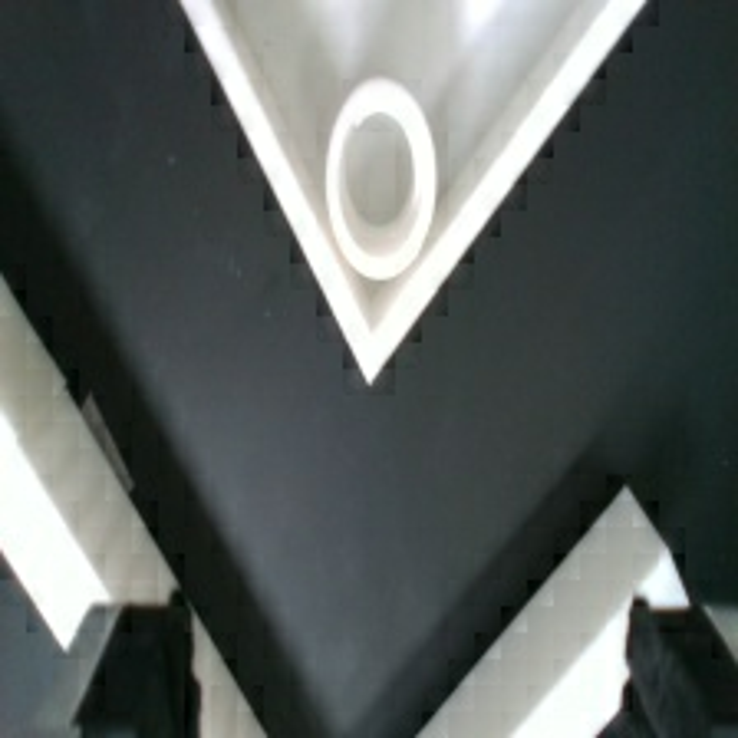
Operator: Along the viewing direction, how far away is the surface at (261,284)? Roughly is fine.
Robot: 0.18 m
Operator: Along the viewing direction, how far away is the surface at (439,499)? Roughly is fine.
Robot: 0.20 m
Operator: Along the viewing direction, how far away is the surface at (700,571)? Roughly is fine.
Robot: 0.21 m
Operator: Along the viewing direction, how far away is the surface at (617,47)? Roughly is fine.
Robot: 0.18 m
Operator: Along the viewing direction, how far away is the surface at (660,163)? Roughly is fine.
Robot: 0.18 m
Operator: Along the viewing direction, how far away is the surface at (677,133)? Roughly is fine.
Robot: 0.18 m
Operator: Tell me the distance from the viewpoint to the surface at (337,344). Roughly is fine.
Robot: 0.19 m
